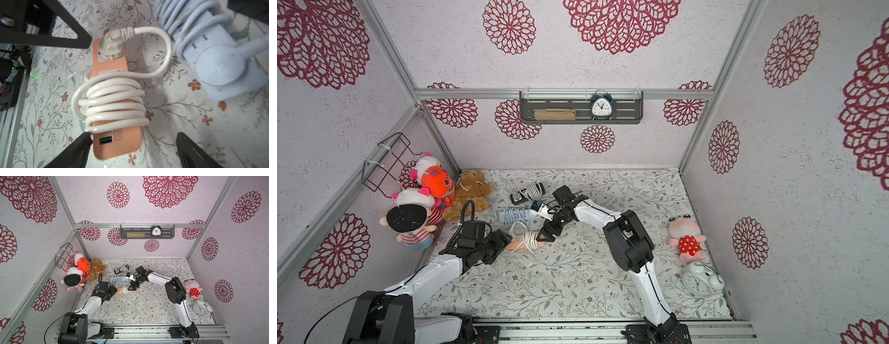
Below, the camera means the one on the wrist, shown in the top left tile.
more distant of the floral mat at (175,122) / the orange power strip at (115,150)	The floral mat.
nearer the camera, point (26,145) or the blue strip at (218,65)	The blue strip at (218,65).
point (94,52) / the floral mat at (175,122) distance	148mm.
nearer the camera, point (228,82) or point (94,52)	Point (228,82).
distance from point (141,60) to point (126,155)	147mm.
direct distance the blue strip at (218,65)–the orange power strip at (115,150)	124mm.
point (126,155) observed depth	145mm.
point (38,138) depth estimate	201mm.
